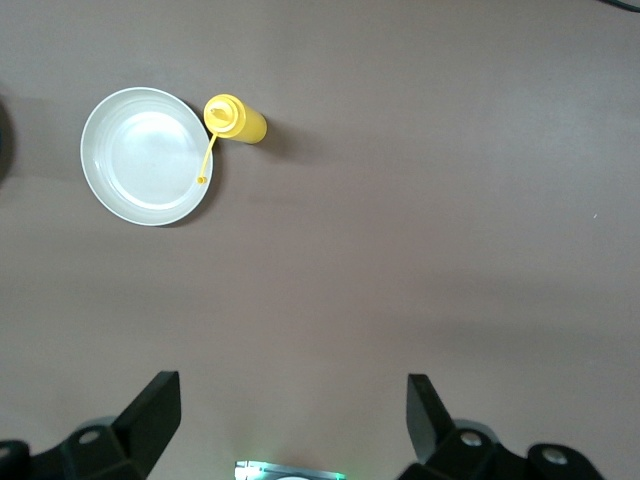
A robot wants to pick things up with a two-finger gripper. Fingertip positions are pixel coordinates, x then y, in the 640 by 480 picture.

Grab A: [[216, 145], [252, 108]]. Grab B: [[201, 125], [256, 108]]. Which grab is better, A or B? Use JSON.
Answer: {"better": "B", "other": "slips"}

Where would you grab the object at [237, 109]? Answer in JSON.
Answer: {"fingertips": [[220, 84], [239, 150]]}

